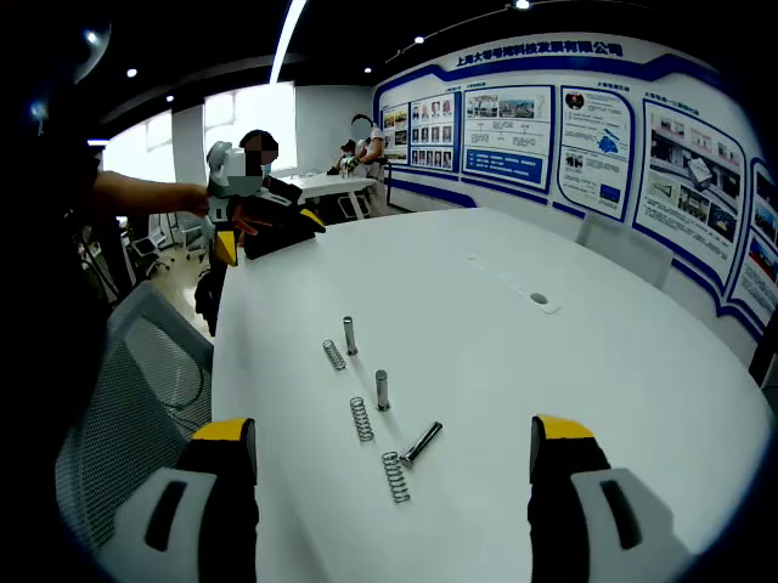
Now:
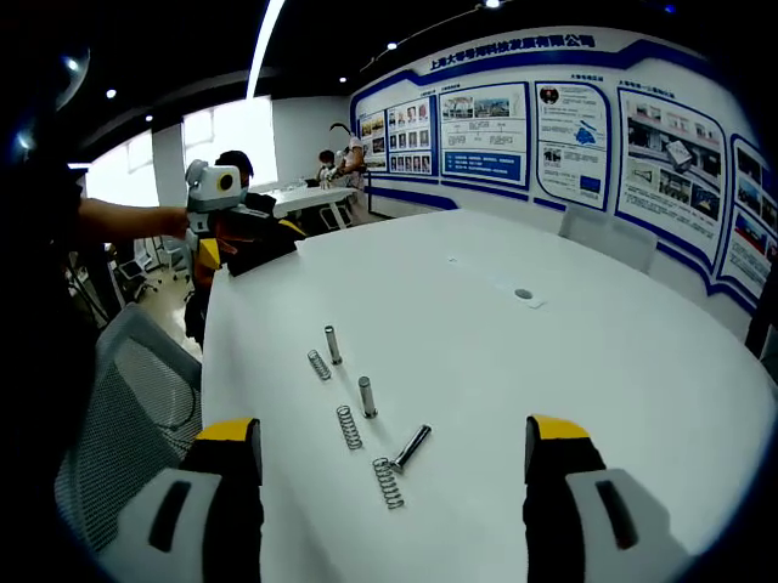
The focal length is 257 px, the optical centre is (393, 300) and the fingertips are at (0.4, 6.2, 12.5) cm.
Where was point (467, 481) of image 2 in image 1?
[473, 479]
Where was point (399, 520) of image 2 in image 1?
[404, 515]
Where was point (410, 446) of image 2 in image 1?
[420, 441]
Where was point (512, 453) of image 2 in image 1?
[517, 453]
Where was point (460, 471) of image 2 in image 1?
[466, 469]
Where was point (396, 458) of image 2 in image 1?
[406, 453]
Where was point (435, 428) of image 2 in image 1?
[446, 425]
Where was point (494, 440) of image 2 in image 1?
[500, 439]
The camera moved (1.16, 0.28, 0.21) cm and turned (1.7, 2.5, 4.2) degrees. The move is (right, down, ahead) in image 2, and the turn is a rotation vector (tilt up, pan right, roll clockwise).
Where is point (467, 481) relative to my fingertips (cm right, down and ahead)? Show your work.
Match in image 1: (473, 479)
Lens distortion: too large to triangulate
Depth ≈ 19.2 cm
Right of the camera ≈ 7.0 cm
Down from the camera ≈ 17.1 cm
From the fingertips = (right, down, depth) - fingertips = (7.0, 17.1, 19.2) - (0.4, 6.2, 12.5) = (6.6, 10.9, 6.7) cm
Between the fingers? no
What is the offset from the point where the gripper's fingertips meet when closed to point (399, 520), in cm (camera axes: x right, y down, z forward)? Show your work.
Match in image 1: (404, 515)
Lens distortion: too large to triangulate
Depth ≈ 16.3 cm
Right of the camera ≈ 0.5 cm
Down from the camera ≈ 19.2 cm
From the fingertips = (right, down, depth) - fingertips = (0.5, 19.2, 16.3) - (0.4, 6.2, 12.5) = (0.1, 13.0, 3.8) cm
Between the fingers? no
